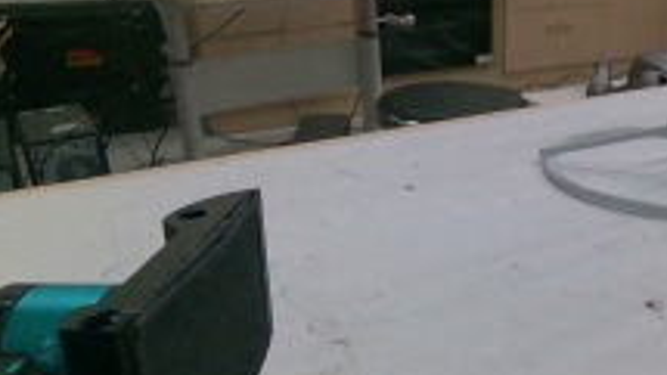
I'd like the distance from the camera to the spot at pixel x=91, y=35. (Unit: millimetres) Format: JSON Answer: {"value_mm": 2565}
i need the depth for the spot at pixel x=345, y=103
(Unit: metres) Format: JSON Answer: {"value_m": 2.319}
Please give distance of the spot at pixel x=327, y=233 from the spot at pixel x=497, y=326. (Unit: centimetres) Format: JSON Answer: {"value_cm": 11.1}
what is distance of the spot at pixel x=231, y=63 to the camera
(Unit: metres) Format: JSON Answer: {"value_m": 1.898}
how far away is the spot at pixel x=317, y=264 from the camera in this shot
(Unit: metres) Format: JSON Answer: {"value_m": 0.297}
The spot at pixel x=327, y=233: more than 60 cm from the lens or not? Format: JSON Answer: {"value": false}
